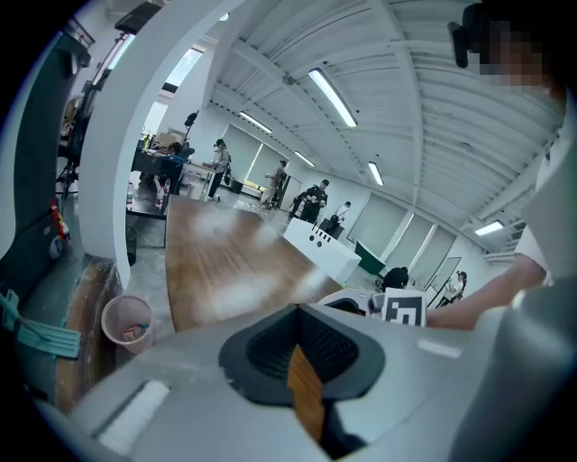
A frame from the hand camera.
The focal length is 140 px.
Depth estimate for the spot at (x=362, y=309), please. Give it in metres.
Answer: The depth is 0.208 metres.
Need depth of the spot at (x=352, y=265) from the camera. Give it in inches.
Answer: About 87.4 inches from the camera.
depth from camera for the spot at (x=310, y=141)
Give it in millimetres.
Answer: The spot at (x=310, y=141) sits about 3888 millimetres away.
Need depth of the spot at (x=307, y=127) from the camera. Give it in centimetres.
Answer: Close to 317.2 centimetres.
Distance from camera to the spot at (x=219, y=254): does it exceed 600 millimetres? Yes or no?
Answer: No
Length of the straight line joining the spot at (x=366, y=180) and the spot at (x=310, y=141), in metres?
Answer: approx 2.249 metres
